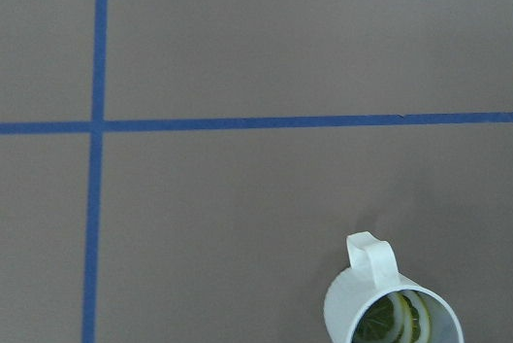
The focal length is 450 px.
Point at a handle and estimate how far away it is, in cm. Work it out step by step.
Position in the image: (371, 255)
Edges: (351, 265), (393, 254)
Span in the image = √((393 − 351)² + (265 − 254)²) = 43 px
Real span ≈ 3.2 cm
Distance from the camera = focal length × real span / span in the image = 450 × 3.2 / 43 = 33.5 cm
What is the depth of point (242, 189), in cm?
34.4
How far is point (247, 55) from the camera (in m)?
0.354
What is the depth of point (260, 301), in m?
0.339
